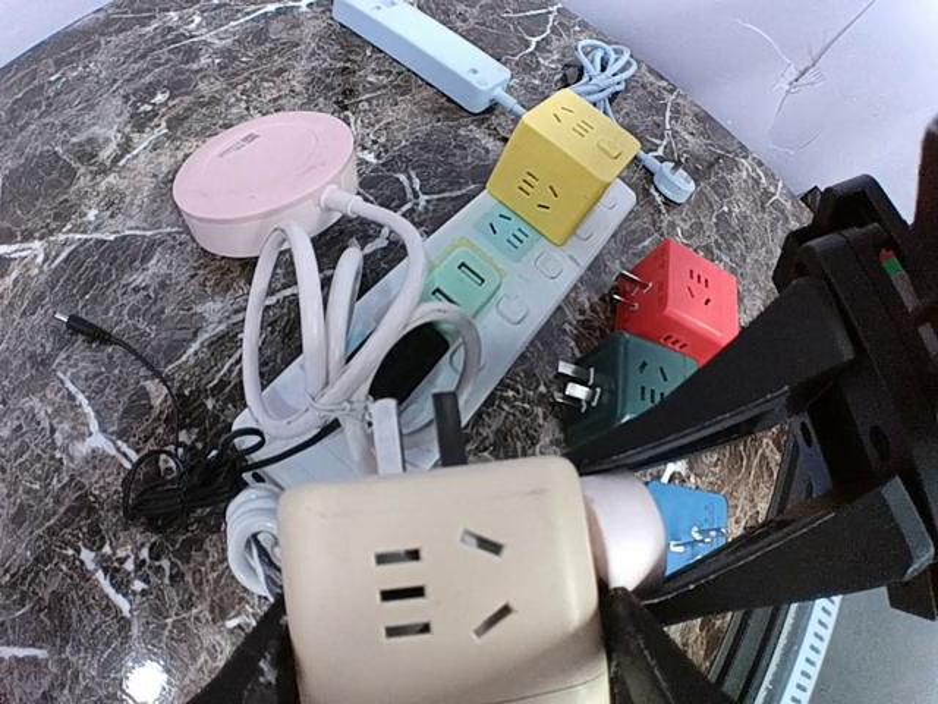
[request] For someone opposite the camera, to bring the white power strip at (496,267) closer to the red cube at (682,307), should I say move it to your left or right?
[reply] left
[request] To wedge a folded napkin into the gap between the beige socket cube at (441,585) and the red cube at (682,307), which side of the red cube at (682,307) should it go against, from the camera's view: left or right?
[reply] left
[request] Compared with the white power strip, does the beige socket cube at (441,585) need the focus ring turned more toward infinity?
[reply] no
